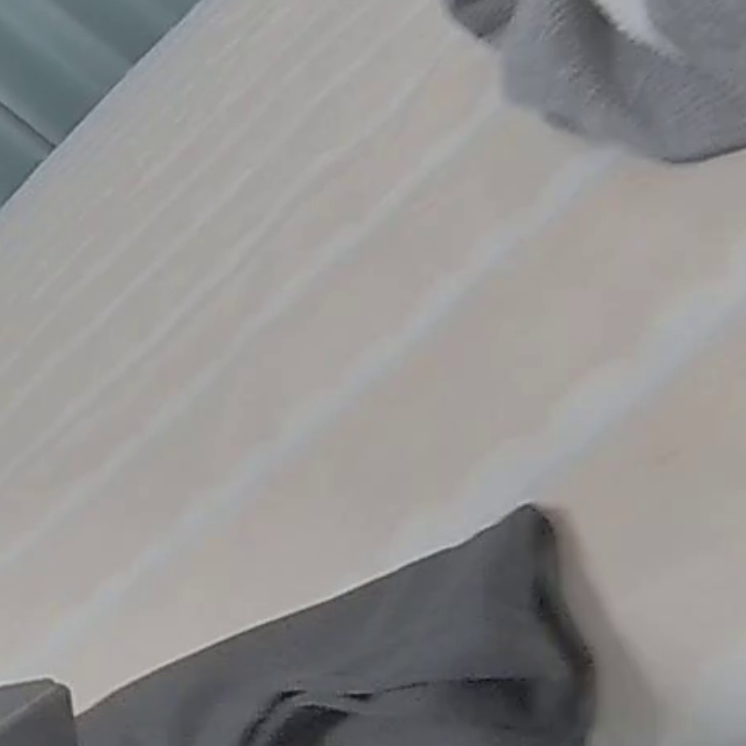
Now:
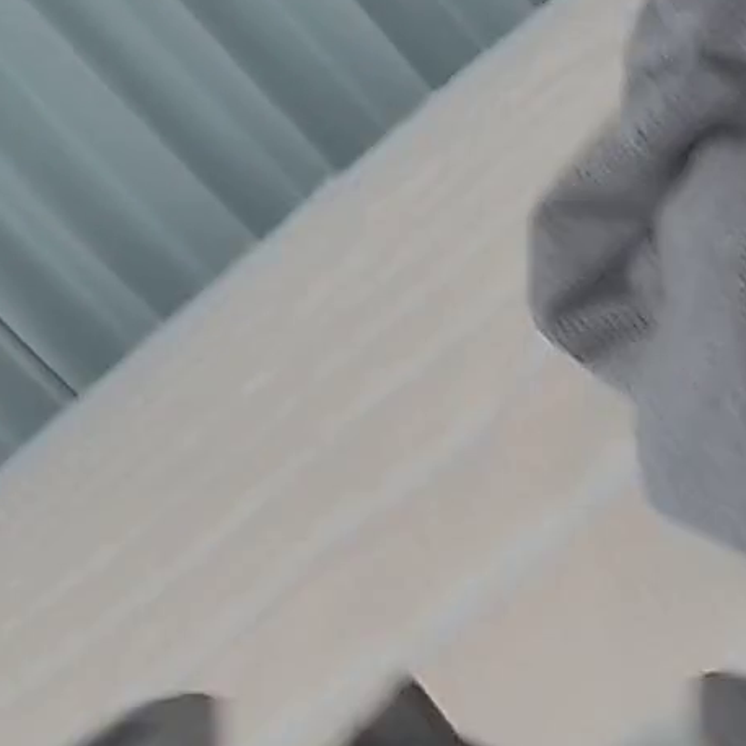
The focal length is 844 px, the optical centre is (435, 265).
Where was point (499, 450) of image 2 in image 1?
[424, 104]
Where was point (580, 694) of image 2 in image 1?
[469, 221]
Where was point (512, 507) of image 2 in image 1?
[432, 135]
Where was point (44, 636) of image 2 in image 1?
[85, 313]
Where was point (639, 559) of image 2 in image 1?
[506, 147]
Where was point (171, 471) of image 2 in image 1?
[172, 176]
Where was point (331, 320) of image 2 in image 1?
[294, 41]
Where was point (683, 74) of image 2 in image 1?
out of view
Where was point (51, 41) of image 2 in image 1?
out of view
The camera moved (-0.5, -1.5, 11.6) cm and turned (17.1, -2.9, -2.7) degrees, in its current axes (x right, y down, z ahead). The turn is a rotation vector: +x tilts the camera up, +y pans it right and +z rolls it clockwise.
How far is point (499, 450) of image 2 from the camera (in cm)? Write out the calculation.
In image 1: (424, 104)
Lens distortion: small
Without the rotation = (424, 104) rotated by (-17.1, 2.9, 2.7) degrees = (468, 359)
Parallax in y = 359 − 450 = -91 px
Pixels from centre = 359 − 265 = 94 px
Depth = (focal length × move down − pixels from centre × move ahead) / parallax = (844 × (-1.5) − 94 × 11.6) / (-91) = (-1266 − 1090.4) / (-91) = -2356.4 / (-91) = 25.9 cm
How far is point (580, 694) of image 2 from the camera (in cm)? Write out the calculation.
In image 1: (469, 221)
Lens distortion: too large to triangulate
Depth by eye ≈ 15.5 cm
